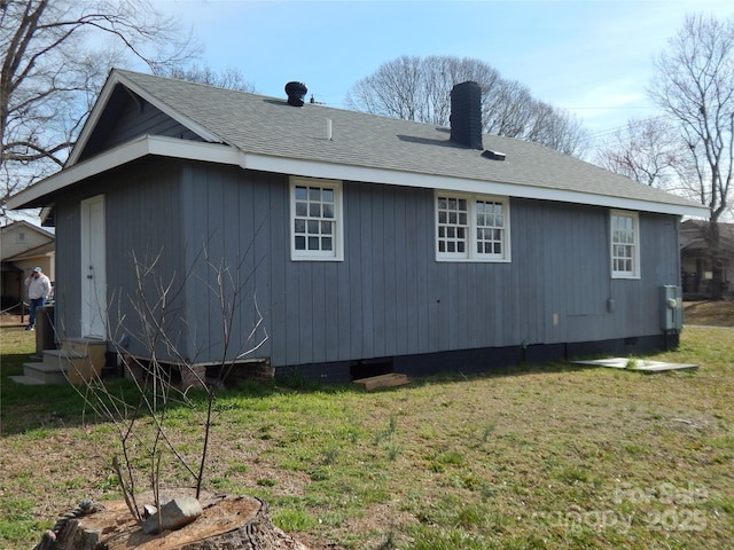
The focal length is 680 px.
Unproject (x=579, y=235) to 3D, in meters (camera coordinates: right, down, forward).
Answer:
(3.90, -0.72, 12.42)

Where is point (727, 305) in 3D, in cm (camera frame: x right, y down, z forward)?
(1629, 137, 3062)

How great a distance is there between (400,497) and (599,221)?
9.55 meters

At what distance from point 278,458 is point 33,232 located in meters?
37.7

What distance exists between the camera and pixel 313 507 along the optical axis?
437 cm

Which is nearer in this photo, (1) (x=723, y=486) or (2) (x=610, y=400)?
(1) (x=723, y=486)

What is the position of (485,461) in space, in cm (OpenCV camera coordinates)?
(95, 150, 545)

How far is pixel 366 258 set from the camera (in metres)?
9.46

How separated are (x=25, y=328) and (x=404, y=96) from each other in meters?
24.6

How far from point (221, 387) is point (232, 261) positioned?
153cm

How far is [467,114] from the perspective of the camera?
44.2 feet

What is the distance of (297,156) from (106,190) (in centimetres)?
337

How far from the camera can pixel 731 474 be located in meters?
5.34

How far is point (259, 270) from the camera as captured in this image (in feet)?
27.7

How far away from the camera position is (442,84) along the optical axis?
37625 mm

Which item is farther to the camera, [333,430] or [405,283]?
[405,283]

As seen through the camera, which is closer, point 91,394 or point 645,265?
point 91,394

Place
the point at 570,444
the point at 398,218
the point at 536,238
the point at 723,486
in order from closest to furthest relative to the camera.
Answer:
the point at 723,486 → the point at 570,444 → the point at 398,218 → the point at 536,238

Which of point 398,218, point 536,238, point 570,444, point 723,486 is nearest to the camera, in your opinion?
point 723,486

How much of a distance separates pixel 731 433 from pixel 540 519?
3338 millimetres

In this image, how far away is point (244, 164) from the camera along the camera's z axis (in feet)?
26.1

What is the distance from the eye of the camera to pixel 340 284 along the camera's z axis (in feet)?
30.2

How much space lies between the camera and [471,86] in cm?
1398
